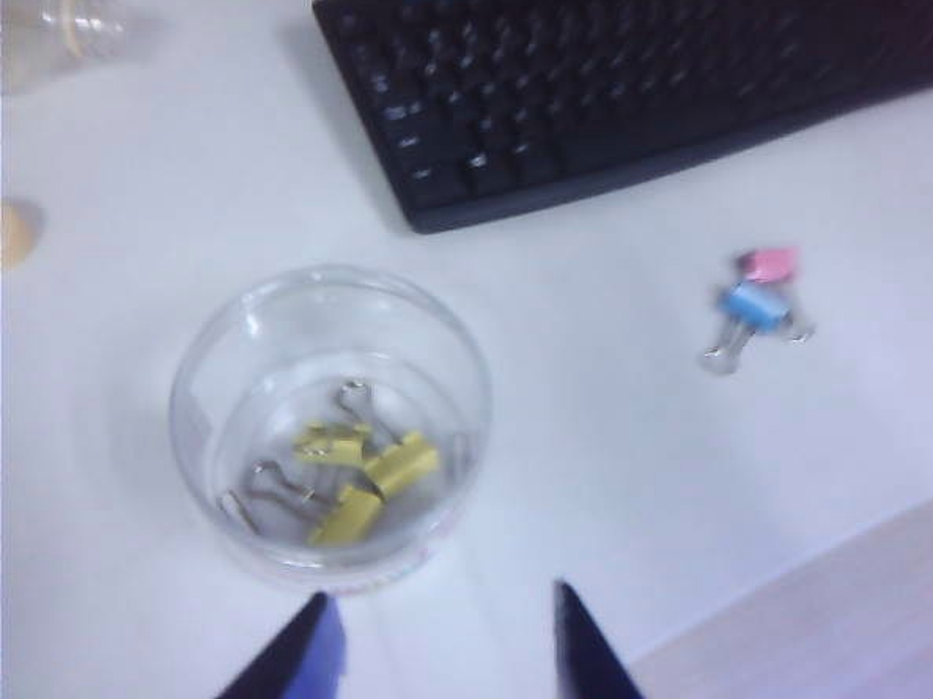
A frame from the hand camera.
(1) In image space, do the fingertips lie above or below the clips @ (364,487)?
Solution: below
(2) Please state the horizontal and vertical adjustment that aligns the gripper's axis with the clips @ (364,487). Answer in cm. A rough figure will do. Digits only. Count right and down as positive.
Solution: -5, 11
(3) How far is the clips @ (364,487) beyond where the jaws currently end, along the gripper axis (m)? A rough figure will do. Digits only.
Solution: 0.14
